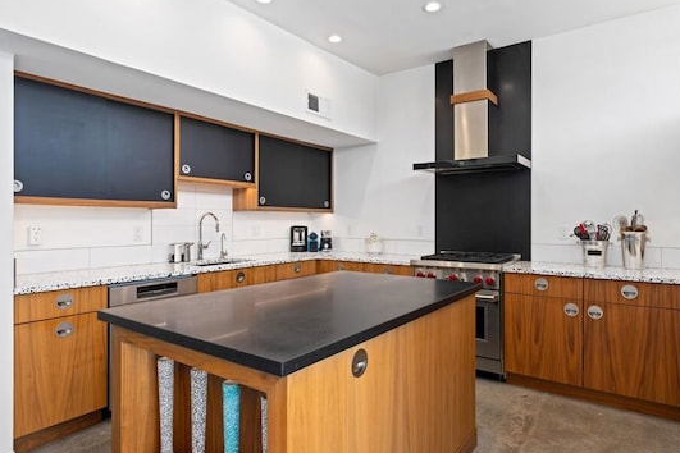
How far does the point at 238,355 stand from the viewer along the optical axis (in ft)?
3.54

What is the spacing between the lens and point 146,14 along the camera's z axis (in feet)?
8.01

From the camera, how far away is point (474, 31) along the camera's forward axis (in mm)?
3386

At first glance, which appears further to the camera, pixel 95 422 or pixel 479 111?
pixel 479 111

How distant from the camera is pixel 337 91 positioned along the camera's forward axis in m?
3.92

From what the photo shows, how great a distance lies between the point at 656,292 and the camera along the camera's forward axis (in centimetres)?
252

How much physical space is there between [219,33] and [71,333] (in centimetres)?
205

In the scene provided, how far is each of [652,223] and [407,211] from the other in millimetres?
2078

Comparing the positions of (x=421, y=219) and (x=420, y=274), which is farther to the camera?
(x=421, y=219)

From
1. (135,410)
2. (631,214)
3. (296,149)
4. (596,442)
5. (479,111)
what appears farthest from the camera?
(296,149)

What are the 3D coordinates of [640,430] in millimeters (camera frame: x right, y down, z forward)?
(1766, 1198, 2385)

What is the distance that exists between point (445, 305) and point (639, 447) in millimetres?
1520

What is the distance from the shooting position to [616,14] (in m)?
3.07

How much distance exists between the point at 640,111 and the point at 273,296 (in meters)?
3.06

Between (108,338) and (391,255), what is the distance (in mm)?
2640

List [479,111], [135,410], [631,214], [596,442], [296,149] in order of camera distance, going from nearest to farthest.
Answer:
[135,410], [596,442], [631,214], [479,111], [296,149]

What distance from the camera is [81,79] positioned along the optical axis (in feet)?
8.45

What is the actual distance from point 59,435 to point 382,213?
319 centimetres

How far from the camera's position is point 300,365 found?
1030mm

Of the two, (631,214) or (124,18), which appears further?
(631,214)

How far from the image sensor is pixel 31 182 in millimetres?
2552

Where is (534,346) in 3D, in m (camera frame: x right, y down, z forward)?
(1.41, 0.86, 2.97)

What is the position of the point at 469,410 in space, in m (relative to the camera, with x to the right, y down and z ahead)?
(0.67, 0.95, 2.15)
